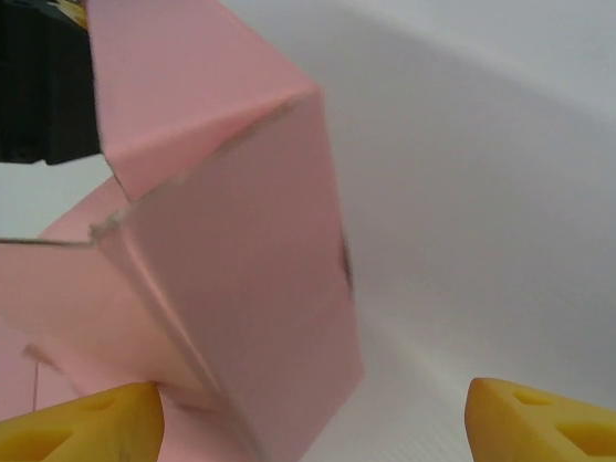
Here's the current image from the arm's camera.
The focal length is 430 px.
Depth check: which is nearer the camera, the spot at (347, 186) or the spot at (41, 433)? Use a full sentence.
Checking the spot at (347, 186) against the spot at (41, 433), the one with less depth is the spot at (41, 433).
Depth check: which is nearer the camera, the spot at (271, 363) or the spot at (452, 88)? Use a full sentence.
Checking the spot at (271, 363) against the spot at (452, 88), the one with less depth is the spot at (271, 363).
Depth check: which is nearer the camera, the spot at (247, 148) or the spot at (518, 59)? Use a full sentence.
Checking the spot at (247, 148) against the spot at (518, 59), the one with less depth is the spot at (247, 148).
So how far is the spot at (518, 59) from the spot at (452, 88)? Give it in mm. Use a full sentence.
distance from the spot at (518, 59) to the spot at (452, 88) is roughly 40 mm
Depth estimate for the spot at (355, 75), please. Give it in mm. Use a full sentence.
Seen from the camera, the spot at (355, 75) lies at a depth of 286 mm.
